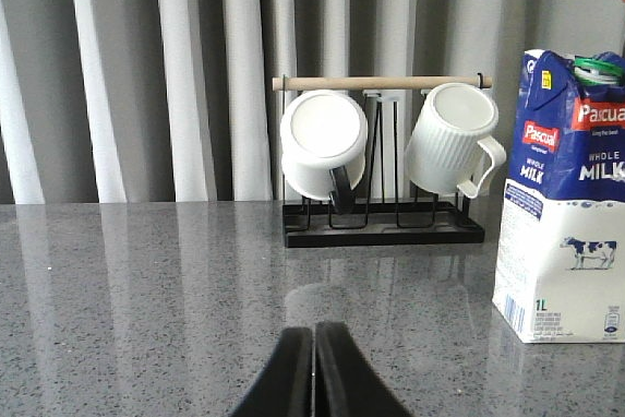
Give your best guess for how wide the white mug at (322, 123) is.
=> about 3 inches
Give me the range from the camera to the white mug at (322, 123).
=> about 20 inches
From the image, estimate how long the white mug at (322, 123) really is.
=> about 4 inches
